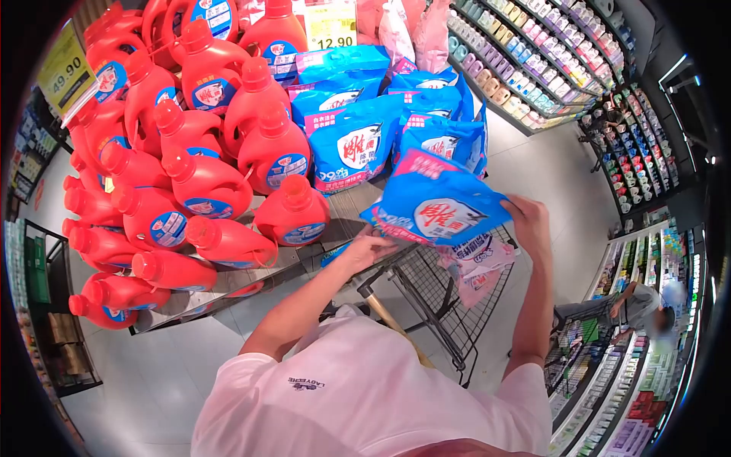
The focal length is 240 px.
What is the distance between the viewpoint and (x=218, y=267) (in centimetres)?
57.8

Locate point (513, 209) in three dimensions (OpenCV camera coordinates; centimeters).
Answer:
(25.8, -2.7, 35.6)

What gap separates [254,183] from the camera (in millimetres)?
576

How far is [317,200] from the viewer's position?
1.544ft

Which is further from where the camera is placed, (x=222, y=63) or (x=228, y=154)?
(x=228, y=154)

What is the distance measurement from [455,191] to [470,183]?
0.033 meters

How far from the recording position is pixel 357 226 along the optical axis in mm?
742

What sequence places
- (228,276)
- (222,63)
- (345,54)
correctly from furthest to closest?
(228,276), (345,54), (222,63)

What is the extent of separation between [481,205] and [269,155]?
436 mm

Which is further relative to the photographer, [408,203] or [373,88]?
[373,88]

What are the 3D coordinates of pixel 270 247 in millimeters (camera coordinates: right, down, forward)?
(-244, 57, 555)

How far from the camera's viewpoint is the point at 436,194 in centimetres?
40.7

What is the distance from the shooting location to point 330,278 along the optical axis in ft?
1.529

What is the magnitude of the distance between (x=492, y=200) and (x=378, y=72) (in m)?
0.473

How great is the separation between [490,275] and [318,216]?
38.97 inches

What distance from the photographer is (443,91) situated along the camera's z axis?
0.639 m

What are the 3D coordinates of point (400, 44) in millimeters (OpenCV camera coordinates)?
(94, -510, 514)

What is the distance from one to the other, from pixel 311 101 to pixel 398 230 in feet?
1.290

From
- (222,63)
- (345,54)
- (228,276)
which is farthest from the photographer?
(228,276)

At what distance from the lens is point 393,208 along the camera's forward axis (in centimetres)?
47.3

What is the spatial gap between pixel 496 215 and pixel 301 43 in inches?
23.13

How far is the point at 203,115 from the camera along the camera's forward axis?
391 mm

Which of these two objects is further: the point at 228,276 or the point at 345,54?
the point at 228,276
